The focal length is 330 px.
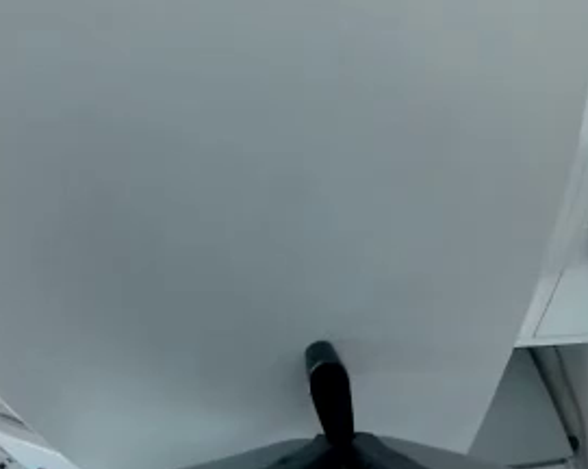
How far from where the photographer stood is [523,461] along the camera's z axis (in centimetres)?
44.8

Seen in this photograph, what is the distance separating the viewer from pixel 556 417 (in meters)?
0.503

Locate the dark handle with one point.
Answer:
[328,394]

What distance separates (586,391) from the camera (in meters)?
0.458

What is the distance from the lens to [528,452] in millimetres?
460

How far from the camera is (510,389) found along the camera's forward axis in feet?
1.964

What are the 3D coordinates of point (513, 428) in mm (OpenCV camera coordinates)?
(452, 404, 514)

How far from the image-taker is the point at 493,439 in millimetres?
506

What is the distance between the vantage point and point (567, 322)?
0.281 meters

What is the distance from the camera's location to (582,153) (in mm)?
205
